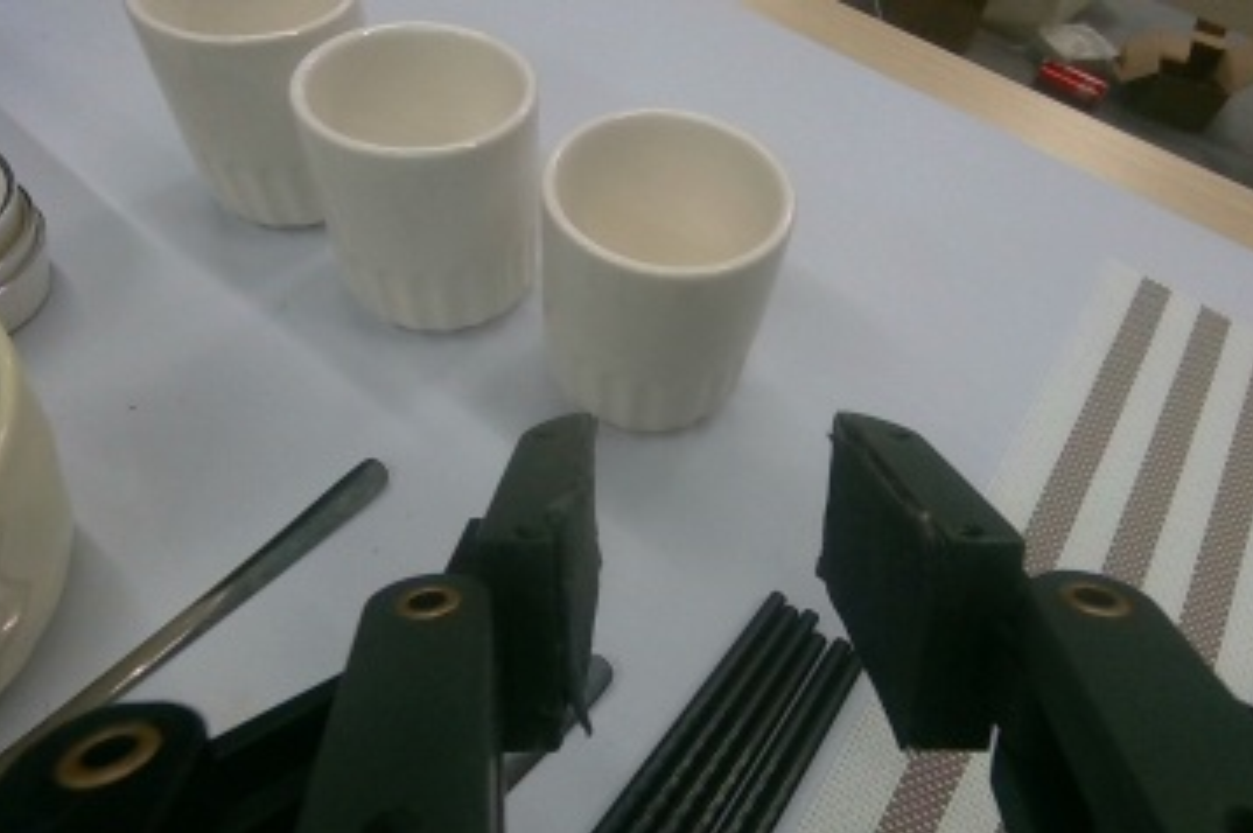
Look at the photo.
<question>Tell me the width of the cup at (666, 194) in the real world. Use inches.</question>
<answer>My estimate is 2.2in.</answer>
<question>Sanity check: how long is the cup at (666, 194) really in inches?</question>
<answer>Roughly 3.3in at its longest.</answer>
